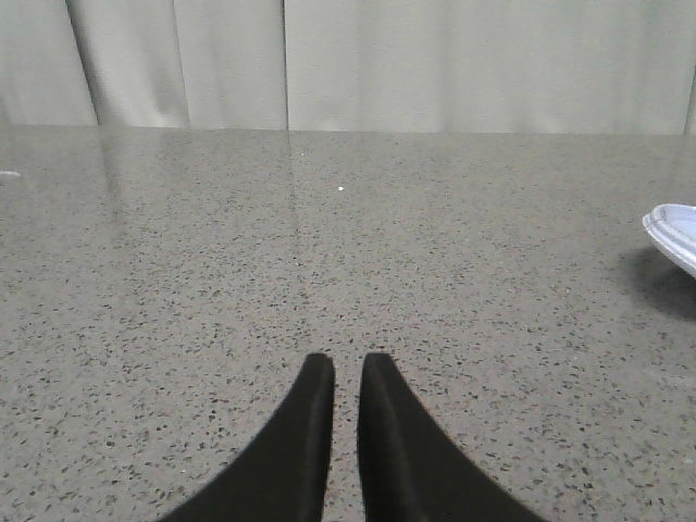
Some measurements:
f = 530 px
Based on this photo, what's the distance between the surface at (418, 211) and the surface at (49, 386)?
~26.5cm
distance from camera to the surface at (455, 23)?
~56.7cm
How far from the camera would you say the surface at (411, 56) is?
~58.1cm
